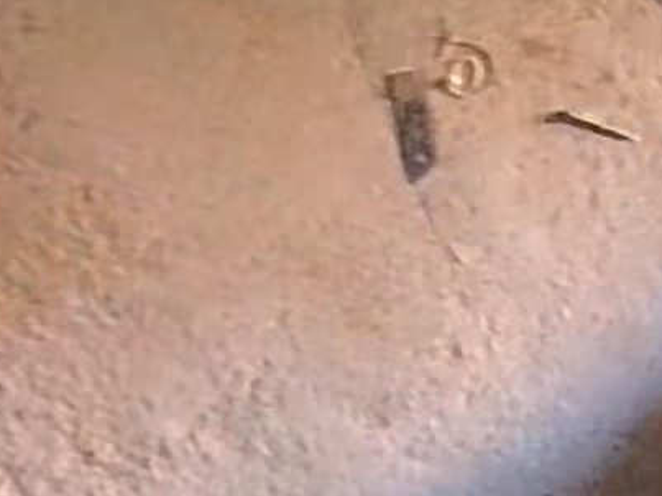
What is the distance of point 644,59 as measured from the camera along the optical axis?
0.528 m

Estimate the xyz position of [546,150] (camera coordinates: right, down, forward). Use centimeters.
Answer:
(11.0, -5.0, 52.4)

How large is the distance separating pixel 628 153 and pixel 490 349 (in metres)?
0.124

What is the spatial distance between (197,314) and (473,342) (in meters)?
0.140

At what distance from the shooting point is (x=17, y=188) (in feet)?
1.657

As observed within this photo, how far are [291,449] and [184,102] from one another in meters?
0.181

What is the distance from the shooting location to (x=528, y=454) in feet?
1.758

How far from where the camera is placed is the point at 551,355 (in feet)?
1.744

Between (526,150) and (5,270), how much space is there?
0.865ft

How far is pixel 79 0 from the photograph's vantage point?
1.667 feet

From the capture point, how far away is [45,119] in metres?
0.508

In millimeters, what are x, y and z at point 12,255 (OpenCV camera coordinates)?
(-153, 3, 509)

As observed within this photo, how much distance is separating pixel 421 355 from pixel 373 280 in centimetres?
4.6

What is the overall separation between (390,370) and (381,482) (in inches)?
2.27

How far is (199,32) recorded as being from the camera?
1.681 feet

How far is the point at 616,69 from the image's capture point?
0.527 metres

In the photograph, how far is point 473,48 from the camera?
517 mm

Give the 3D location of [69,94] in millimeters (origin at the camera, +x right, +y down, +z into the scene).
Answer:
(-127, -75, 510)
